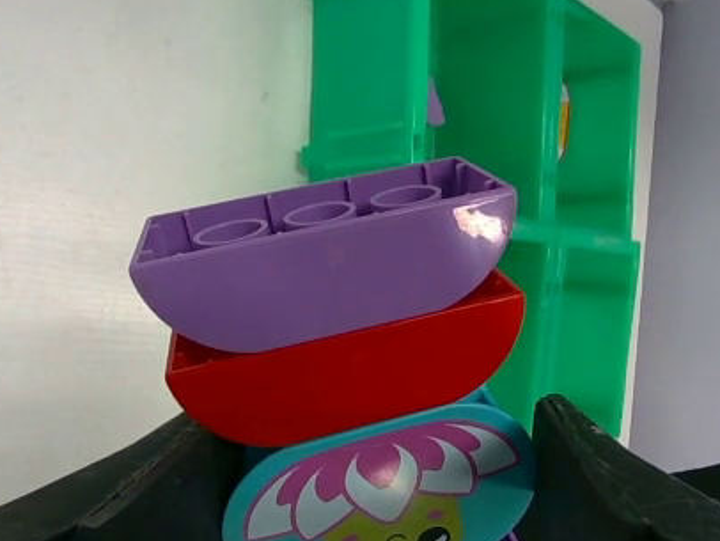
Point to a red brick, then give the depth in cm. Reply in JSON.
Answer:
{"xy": [344, 362], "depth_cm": 11.5}

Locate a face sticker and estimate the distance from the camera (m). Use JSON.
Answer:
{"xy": [378, 506], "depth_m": 0.126}

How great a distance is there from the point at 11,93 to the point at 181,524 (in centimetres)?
21.0

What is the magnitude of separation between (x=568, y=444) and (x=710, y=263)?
2.188 ft

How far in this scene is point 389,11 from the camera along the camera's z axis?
318 millimetres

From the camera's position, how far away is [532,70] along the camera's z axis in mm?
386

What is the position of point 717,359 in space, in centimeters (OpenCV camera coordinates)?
(36.4, 8.9, 67.6)

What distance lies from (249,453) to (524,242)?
11.23 inches

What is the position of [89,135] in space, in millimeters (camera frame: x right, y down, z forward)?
(-106, -52, 284)

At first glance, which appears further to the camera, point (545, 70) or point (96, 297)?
point (545, 70)

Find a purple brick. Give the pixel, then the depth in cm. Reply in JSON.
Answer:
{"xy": [321, 258], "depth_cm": 10.8}

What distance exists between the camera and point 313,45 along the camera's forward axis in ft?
1.197

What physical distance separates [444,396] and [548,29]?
0.316m

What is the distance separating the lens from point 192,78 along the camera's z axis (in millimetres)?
317

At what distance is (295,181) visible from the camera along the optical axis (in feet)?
1.179

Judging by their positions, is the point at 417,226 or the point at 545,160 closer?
the point at 417,226

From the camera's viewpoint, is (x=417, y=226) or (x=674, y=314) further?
(x=674, y=314)

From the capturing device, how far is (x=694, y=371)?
69.0 cm

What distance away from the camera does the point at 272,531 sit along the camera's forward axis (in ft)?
0.407

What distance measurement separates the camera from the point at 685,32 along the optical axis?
72.7cm
